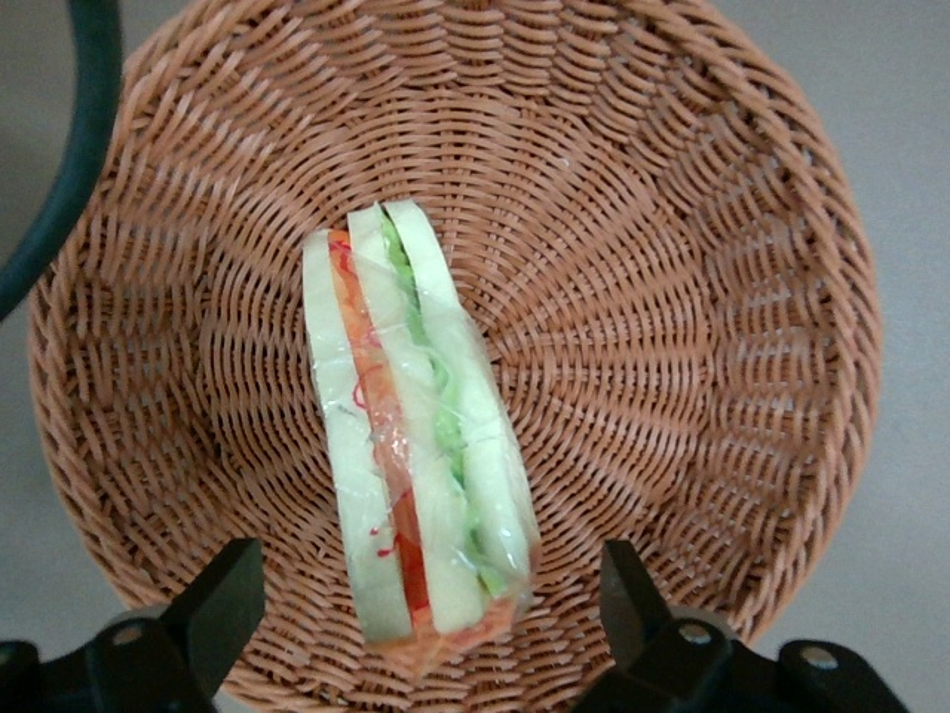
Moving straight along its axis, the tool tip reaches the level of the basket at (698, 268) after 0.08 m.
To line up with the basket at (698, 268), the gripper must shift right.
